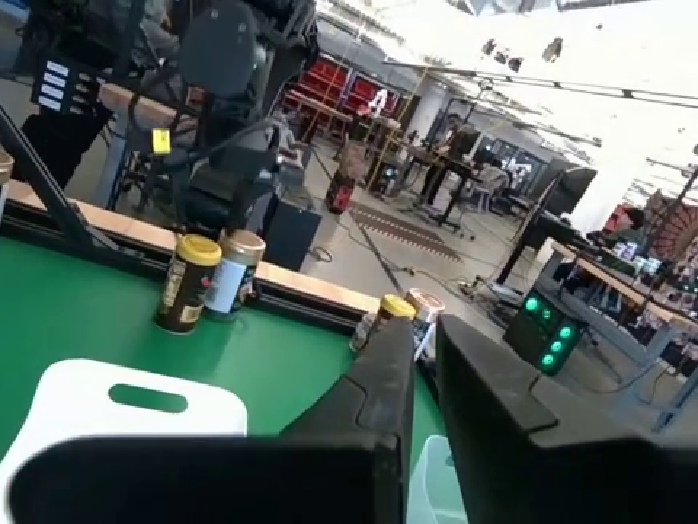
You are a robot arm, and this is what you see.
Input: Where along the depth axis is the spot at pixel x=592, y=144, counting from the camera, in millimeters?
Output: Estimated at 4956 mm.
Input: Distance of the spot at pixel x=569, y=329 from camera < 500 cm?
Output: Yes.
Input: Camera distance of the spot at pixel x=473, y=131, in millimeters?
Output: Its depth is about 5333 mm.
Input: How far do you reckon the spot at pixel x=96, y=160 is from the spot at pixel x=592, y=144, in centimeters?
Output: approx 480.7 cm
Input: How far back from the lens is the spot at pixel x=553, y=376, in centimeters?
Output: Close to 338.0 cm.
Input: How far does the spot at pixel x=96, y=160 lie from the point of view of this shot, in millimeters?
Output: Roughly 1987 mm from the viewpoint.
